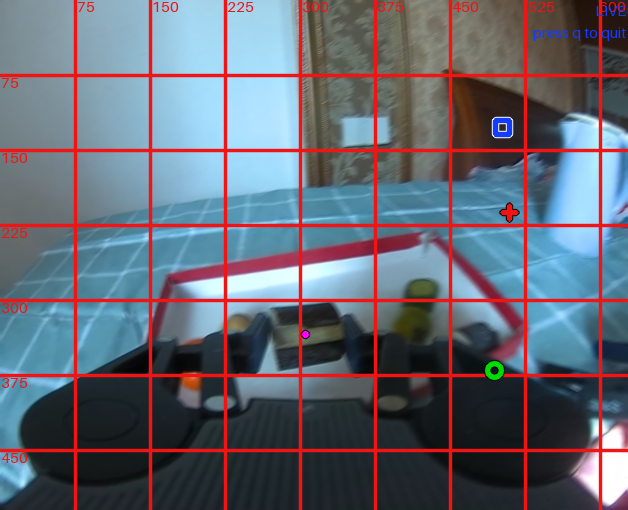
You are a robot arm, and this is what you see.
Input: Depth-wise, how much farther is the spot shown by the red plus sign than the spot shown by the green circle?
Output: 41.5 cm.
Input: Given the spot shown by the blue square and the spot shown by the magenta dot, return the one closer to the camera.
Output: The spot shown by the magenta dot.
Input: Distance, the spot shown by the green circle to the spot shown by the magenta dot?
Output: 8.1 cm.
